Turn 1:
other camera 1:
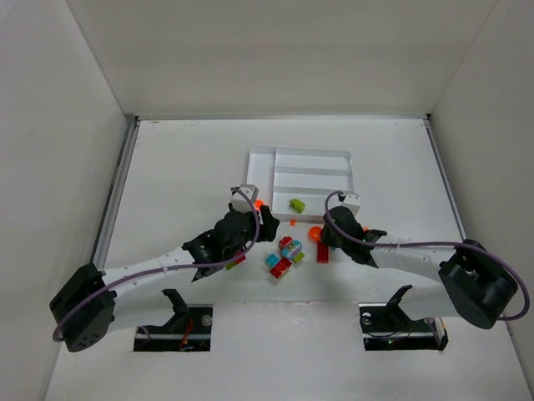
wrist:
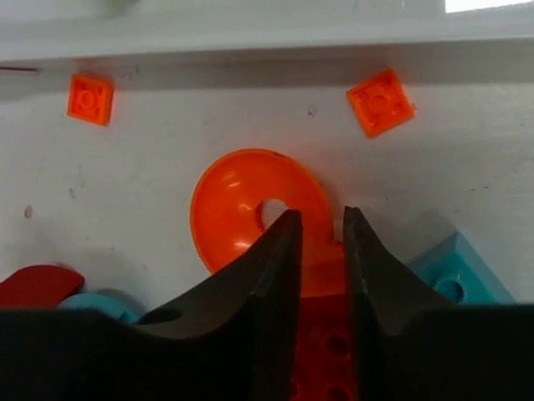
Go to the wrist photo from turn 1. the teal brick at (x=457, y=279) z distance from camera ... 13 cm.
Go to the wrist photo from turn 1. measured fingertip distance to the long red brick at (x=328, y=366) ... 4 cm.
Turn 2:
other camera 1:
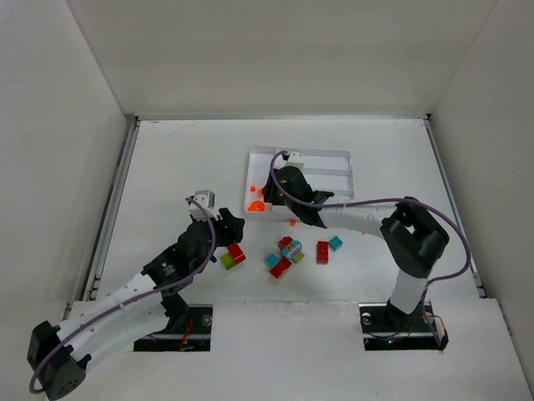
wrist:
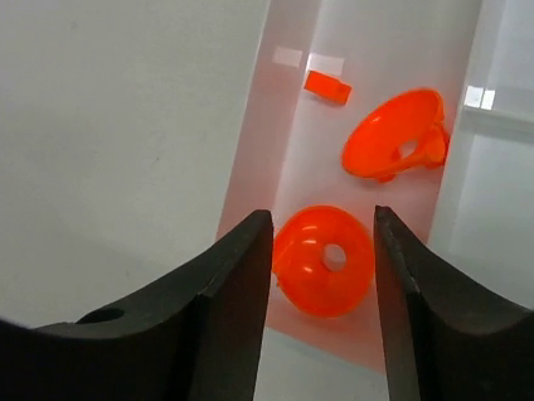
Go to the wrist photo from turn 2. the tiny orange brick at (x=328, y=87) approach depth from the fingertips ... 9 cm.
